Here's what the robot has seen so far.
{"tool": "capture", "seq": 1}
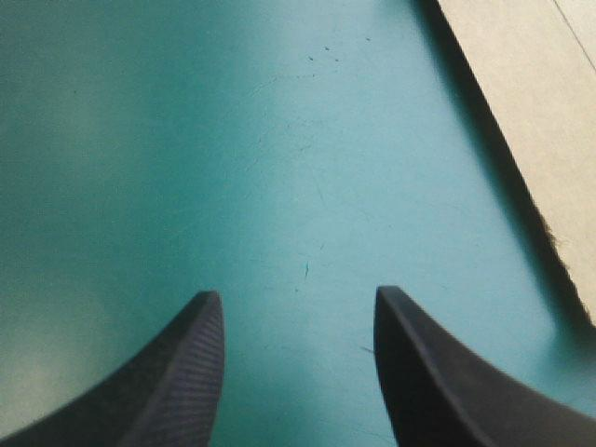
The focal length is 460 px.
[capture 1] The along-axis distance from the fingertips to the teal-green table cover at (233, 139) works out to 17 cm.
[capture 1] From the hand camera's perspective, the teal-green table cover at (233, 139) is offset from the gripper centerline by 1 cm up.
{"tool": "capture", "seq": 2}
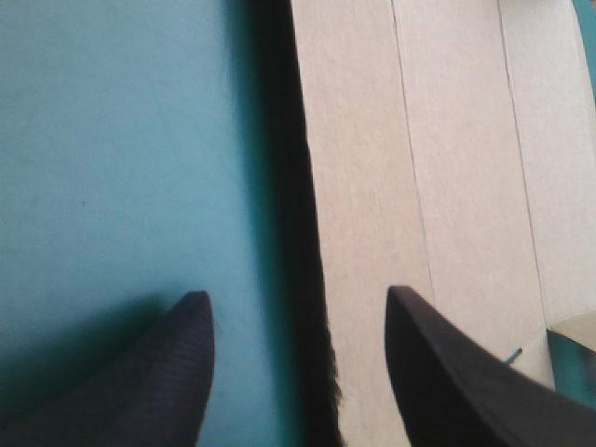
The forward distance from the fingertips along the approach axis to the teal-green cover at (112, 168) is 1 cm.
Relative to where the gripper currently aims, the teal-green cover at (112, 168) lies 5 cm left and 4 cm up.
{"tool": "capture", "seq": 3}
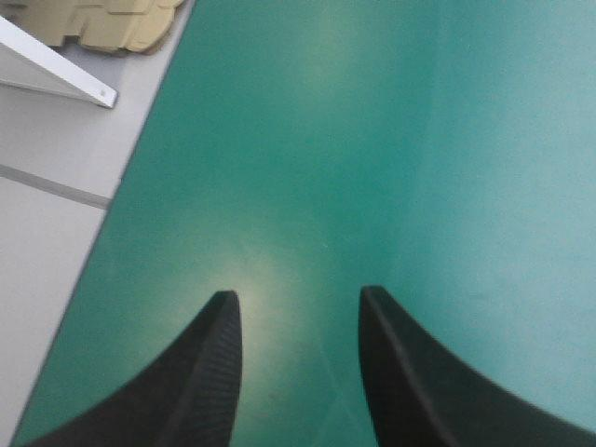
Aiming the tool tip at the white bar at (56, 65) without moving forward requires 15 cm left and 5 cm up.
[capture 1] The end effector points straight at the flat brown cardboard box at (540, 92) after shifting 16 cm right and 3 cm up.
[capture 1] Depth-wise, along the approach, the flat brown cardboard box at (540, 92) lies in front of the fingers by 20 cm.
